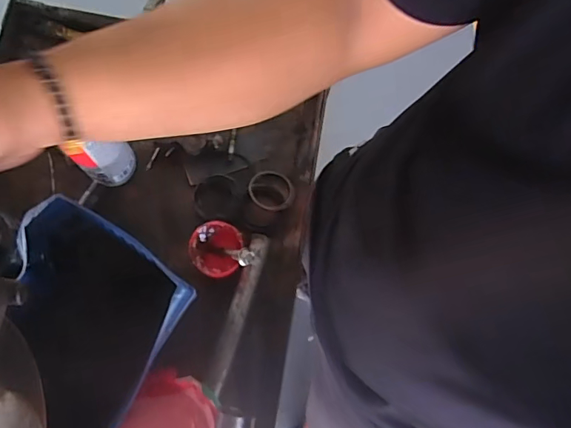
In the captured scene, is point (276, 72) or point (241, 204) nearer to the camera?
point (276, 72)

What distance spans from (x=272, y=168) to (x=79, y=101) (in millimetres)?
401

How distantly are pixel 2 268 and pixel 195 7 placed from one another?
0.395 m

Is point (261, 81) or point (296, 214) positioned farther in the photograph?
point (296, 214)

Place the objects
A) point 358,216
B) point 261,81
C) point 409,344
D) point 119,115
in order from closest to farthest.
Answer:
point 119,115 < point 261,81 < point 409,344 < point 358,216

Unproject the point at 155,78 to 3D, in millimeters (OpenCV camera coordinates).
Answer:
(-79, -83, 292)

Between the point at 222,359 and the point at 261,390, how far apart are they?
0.193 ft

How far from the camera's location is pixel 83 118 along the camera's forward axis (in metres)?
0.274

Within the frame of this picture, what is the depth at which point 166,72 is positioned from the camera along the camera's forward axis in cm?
29.5

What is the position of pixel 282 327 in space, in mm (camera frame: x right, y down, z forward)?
(-4, 139, 592)

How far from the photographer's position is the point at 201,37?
30.3cm

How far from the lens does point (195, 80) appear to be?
30.7 centimetres

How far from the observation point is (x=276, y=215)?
632 millimetres

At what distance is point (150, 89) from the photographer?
29.3cm

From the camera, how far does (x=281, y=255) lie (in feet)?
2.006

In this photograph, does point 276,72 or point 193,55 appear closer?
point 193,55

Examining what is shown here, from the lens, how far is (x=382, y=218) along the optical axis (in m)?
0.413

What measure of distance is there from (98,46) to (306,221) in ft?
1.295

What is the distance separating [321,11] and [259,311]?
1.190ft

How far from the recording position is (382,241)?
16.25 inches

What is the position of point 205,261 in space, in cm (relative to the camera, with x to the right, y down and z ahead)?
(-9.8, 5.9, 59.1)

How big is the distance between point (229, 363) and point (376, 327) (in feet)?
0.717

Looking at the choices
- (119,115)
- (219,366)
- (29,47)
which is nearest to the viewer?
(119,115)
